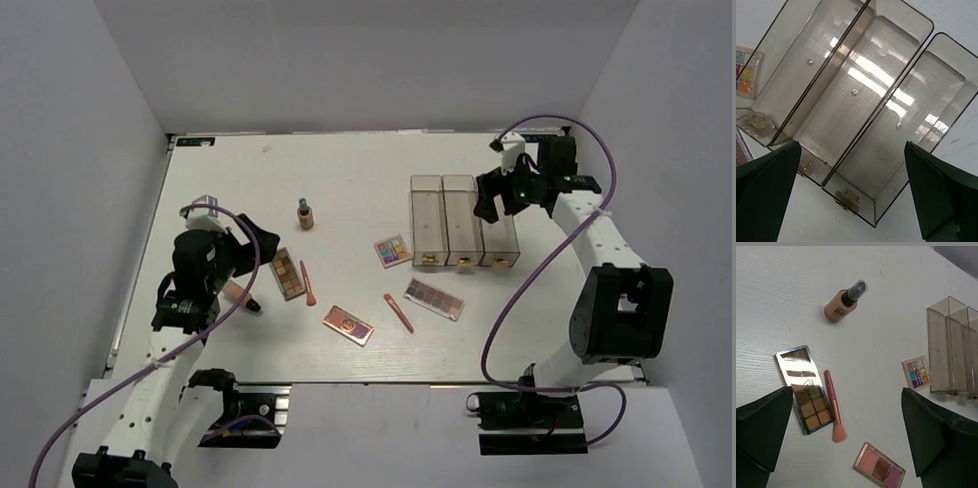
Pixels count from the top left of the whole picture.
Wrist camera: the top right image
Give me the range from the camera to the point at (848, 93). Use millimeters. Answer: 287 millimeters
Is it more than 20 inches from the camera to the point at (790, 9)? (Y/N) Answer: N
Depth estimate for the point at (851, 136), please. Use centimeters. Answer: 29.0 centimeters
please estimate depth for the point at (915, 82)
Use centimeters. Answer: 28.0 centimeters
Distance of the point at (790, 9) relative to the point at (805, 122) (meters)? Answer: 0.166 meters
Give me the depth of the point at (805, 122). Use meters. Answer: 0.294 meters
